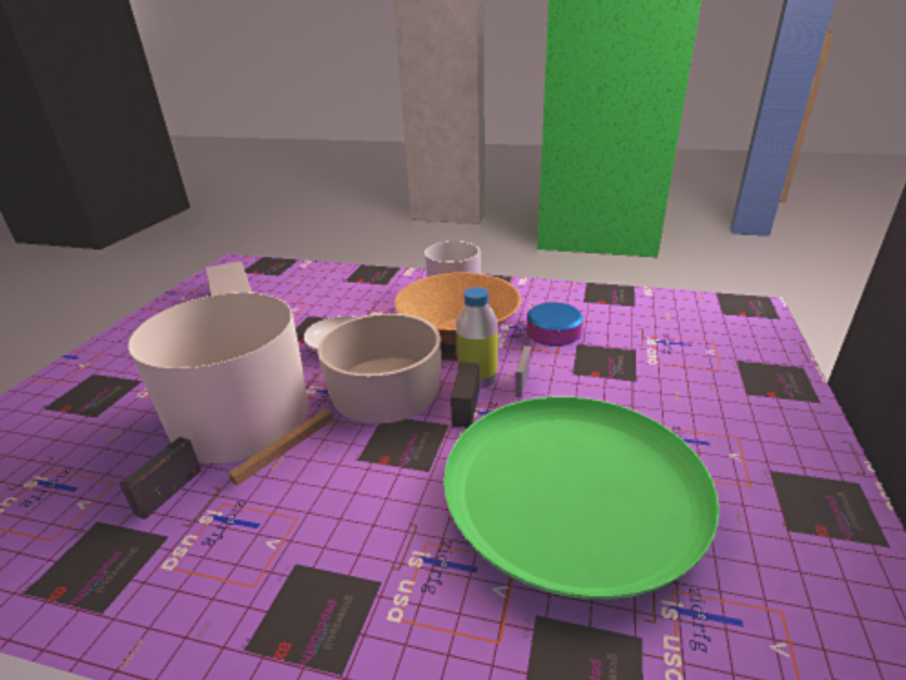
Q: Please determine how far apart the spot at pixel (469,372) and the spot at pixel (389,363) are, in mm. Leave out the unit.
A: 146
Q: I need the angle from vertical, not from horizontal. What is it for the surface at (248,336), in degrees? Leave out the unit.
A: 2
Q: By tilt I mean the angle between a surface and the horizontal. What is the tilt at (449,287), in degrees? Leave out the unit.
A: 48
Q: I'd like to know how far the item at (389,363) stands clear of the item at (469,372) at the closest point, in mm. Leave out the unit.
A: 25
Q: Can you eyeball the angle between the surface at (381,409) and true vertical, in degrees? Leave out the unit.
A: 7
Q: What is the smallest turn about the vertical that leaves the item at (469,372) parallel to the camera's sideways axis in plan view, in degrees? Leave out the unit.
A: 81
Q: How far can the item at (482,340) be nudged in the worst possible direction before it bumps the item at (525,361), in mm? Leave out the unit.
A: 31
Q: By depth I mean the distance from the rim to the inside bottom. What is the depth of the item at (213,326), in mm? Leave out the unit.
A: 129
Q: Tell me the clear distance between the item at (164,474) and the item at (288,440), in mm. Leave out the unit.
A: 42
